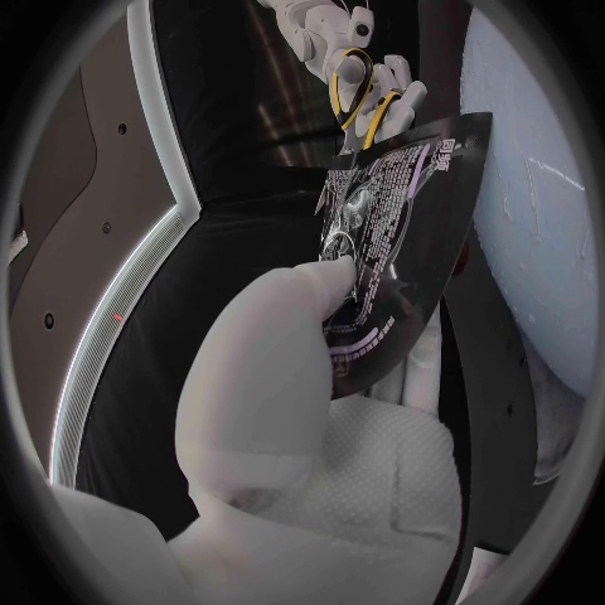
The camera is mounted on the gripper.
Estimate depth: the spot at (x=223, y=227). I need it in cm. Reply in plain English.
The z-distance from the camera to the spot at (x=223, y=227) is 112.4 cm.
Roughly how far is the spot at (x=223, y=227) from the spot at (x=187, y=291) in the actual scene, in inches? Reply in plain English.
Taking depth into account, the spot at (x=223, y=227) and the spot at (x=187, y=291) are 19.0 in apart.
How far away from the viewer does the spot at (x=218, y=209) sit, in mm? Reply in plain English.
Looking through the camera, the spot at (x=218, y=209) is about 1257 mm away.
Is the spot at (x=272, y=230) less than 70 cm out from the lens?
No.
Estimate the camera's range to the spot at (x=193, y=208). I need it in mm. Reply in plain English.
The z-distance from the camera to the spot at (x=193, y=208) is 1202 mm.
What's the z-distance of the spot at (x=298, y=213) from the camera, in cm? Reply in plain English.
The distance from the camera to the spot at (x=298, y=213) is 106.7 cm.
